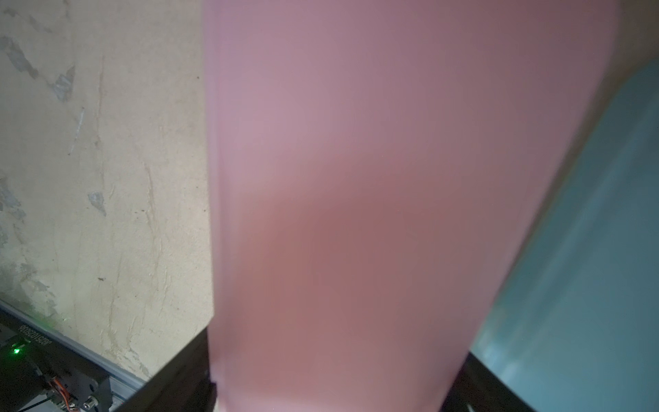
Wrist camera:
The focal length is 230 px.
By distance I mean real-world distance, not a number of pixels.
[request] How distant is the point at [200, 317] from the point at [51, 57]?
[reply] 180 millimetres
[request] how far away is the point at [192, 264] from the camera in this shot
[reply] 159 millimetres
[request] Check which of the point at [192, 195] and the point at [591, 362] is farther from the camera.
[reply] The point at [192, 195]
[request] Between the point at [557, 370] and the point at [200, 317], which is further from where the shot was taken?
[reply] The point at [200, 317]
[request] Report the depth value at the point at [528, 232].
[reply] 97 millimetres
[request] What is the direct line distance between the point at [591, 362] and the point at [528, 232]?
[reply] 53 millimetres
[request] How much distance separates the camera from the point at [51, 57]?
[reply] 139 millimetres
